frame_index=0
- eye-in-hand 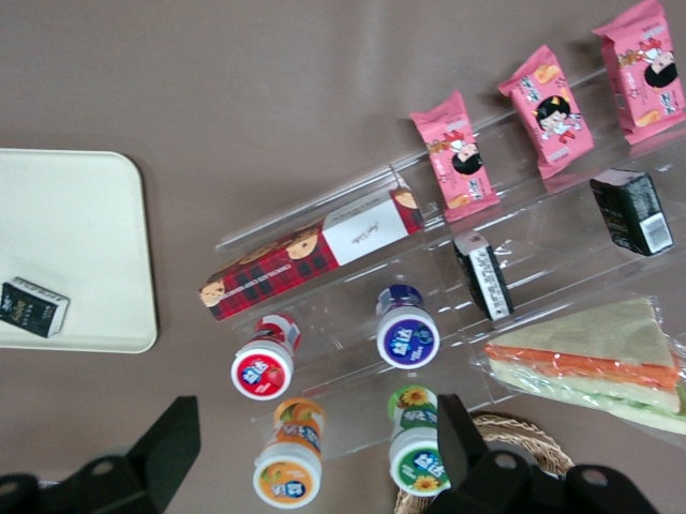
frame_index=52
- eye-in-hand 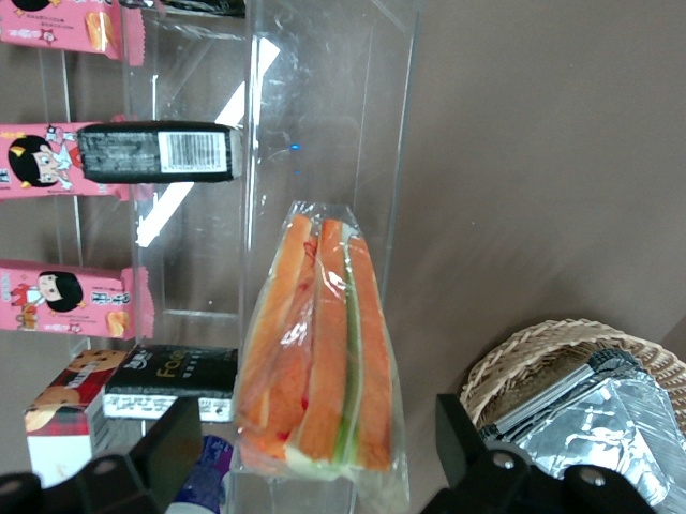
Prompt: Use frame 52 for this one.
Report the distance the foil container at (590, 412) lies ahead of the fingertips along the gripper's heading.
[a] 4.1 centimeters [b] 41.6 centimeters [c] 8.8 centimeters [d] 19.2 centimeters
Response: d

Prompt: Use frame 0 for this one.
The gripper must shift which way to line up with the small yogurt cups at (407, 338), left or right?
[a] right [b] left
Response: a

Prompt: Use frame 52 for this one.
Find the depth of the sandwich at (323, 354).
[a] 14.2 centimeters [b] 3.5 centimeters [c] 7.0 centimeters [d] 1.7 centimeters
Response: a

